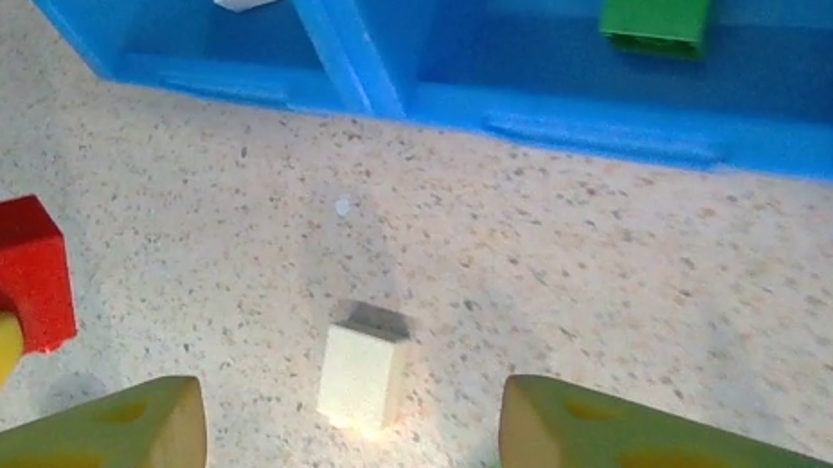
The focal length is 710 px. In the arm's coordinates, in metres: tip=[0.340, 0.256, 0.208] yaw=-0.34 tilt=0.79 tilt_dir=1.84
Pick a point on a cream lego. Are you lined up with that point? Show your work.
Cream lego: pixel (360, 373)
Going straight down, the gripper lands at: (613, 315)
Offset right in the image ≈ -0.099 m
Offset up in the image ≈ -0.026 m
Image right, in the arm's axes = (cos(yaw), sin(yaw)) = (cos(-0.34), sin(-0.34)) = (0.943, -0.333)
Image up, in the arm's axes = (-sin(yaw), cos(yaw)) = (0.333, 0.943)
Move = offset right · image right + offset up · image up = -0.099 · (0.943, -0.333) + (-0.026) · (0.333, 0.943) = (-0.102, 0.008) m
New position = tip + move = (0.340, 0.256) + (-0.102, 0.008) = (0.238, 0.264) m
Length of the move = √((-0.102)² + 0.008²) = 0.102 m
Lined up (within 0.02 m)? 0.102 ≥ 0.02, so no
